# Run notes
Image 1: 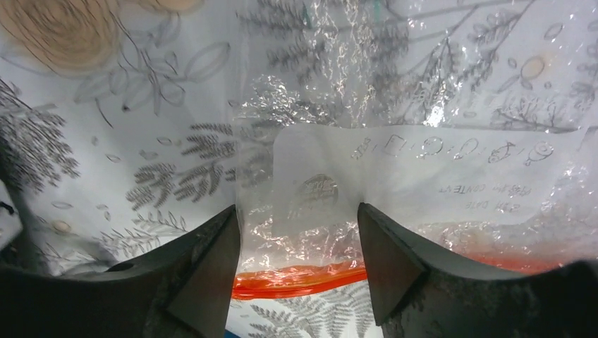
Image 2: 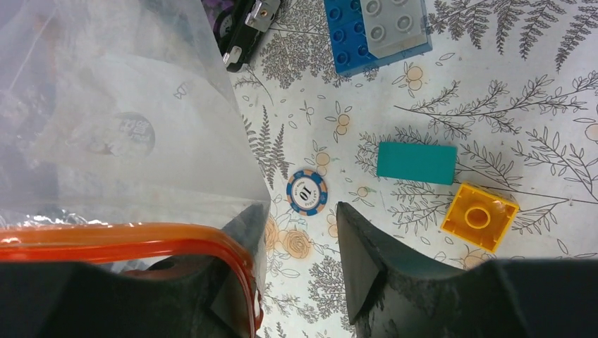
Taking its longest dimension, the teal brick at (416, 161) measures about 2 inches.
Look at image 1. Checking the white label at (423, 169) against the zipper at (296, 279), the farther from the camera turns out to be the zipper.
